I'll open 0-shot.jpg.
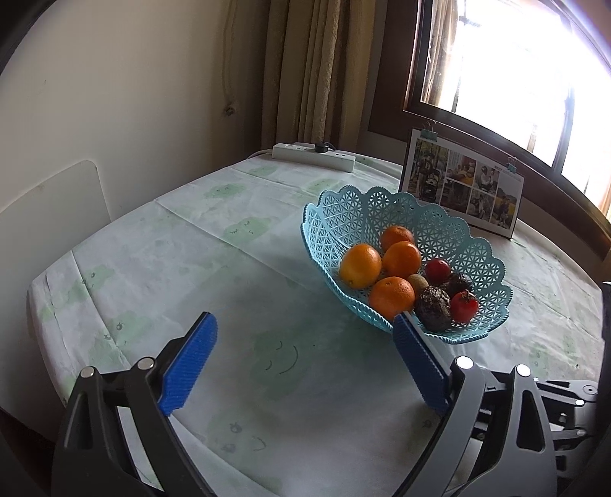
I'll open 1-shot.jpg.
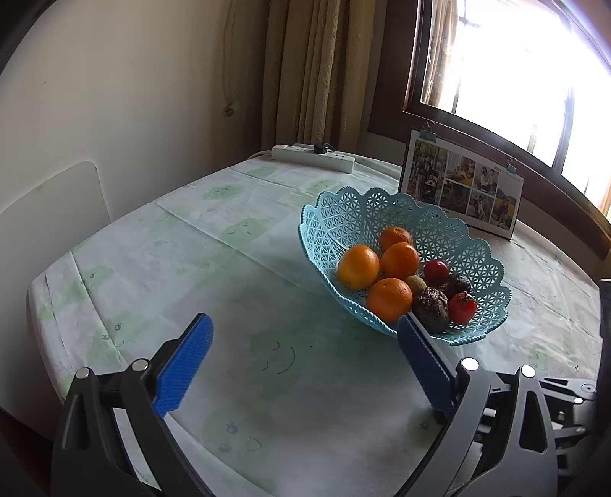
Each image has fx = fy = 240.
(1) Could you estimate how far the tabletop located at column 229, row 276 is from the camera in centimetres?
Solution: 21.1 cm
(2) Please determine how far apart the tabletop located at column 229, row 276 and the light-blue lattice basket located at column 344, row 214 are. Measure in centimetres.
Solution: 14.2 cm
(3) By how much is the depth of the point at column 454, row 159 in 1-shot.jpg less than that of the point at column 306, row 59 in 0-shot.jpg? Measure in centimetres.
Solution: 25.1 cm
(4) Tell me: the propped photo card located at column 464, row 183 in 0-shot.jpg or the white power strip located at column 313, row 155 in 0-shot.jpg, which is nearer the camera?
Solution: the propped photo card
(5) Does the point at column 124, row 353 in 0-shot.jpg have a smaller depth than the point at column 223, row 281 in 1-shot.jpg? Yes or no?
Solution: yes
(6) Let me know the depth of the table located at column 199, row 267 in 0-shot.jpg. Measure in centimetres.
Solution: 21.3 cm
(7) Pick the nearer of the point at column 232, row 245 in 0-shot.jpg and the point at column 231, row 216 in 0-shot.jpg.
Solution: the point at column 232, row 245 in 0-shot.jpg
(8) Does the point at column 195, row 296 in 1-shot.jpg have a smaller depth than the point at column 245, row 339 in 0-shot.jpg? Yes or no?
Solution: no
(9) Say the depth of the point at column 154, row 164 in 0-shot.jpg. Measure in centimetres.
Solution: 52.9 cm
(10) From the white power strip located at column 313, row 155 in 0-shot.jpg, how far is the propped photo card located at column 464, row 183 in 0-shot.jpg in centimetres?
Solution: 31.6 cm
